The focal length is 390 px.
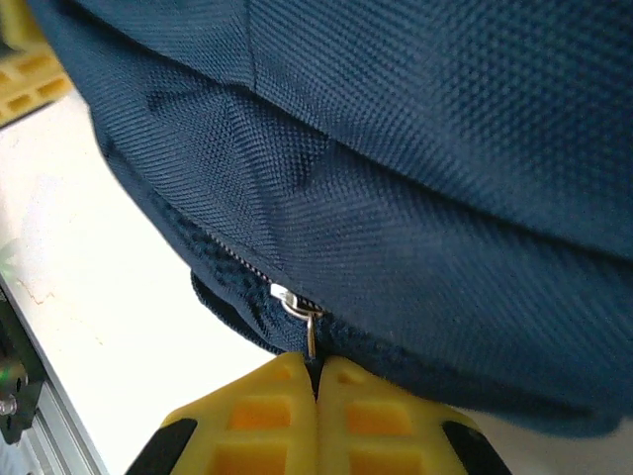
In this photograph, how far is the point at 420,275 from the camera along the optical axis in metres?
0.06

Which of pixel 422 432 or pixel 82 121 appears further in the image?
pixel 82 121

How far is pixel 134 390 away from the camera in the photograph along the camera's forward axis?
18.7 cm

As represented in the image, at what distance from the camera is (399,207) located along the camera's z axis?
0.06 m

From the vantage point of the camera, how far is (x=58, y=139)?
0.23m

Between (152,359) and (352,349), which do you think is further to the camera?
(152,359)

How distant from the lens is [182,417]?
6.5 cm

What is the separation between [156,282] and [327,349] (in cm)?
11.0

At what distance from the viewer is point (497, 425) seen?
3.67 inches

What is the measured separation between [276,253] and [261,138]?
0.98 inches

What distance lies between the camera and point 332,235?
0.237 ft

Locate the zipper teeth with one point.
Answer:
[229, 251]

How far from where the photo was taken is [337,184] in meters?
0.07

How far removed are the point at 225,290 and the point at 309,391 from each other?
4.5 centimetres

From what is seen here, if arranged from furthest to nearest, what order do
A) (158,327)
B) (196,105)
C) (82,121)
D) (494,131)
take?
(82,121) > (158,327) > (196,105) > (494,131)

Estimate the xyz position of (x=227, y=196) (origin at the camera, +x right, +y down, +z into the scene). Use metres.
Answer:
(-0.019, -0.009, 0.086)

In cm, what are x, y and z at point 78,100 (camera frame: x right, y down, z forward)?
(-13.3, -7.7, 21.6)

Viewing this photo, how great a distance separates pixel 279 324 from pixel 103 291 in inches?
5.59
